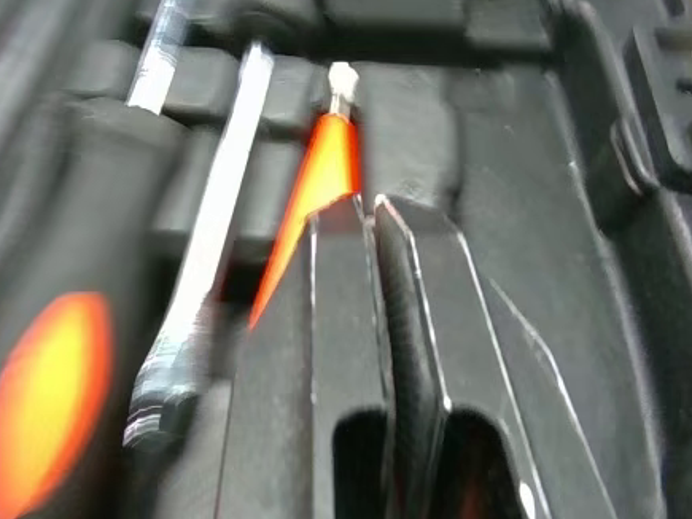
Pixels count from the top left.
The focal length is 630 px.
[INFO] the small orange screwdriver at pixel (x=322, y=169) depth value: 125mm
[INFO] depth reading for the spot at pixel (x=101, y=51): 139mm
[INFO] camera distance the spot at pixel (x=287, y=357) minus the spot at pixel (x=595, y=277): -66mm
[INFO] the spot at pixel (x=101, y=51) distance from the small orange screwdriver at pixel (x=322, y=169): 61mm
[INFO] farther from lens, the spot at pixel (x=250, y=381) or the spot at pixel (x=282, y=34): the spot at pixel (x=282, y=34)
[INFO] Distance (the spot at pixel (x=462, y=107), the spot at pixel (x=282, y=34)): 48mm
